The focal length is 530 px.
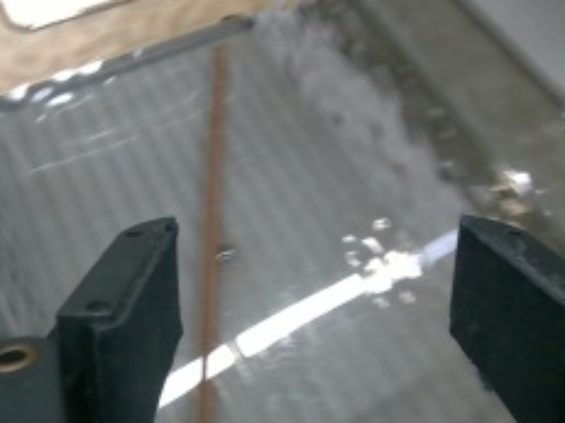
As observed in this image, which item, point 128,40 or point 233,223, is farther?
point 128,40

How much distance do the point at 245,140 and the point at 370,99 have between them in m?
0.067

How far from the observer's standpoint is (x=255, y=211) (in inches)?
9.38

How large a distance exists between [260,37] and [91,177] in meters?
0.119

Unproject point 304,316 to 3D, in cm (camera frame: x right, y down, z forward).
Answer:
(0.9, 4.3, 21.6)

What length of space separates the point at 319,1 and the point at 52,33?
12.5 centimetres

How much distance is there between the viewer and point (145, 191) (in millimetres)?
240

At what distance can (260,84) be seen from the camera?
27.4 cm

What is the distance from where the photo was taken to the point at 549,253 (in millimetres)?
86

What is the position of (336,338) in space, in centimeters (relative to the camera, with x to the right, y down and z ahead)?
(2.2, 5.1, 21.3)

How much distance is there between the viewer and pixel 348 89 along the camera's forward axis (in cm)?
23.0

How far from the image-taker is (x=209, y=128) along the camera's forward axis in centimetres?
25.9

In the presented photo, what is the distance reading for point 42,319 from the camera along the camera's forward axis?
0.669ft

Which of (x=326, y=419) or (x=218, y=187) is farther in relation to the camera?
(x=218, y=187)

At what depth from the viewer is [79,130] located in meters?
0.253

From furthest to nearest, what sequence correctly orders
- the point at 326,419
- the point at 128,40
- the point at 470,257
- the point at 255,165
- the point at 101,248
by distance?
the point at 128,40 → the point at 255,165 → the point at 101,248 → the point at 326,419 → the point at 470,257

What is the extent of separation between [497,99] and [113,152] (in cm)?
16.9

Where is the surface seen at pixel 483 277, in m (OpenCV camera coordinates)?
(0.034, 0.011, 0.091)

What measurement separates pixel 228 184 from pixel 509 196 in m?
0.123

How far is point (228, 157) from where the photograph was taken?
0.825ft

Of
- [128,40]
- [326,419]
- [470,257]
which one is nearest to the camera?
[470,257]

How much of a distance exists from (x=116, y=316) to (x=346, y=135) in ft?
0.639

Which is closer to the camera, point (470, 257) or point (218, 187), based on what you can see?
point (470, 257)
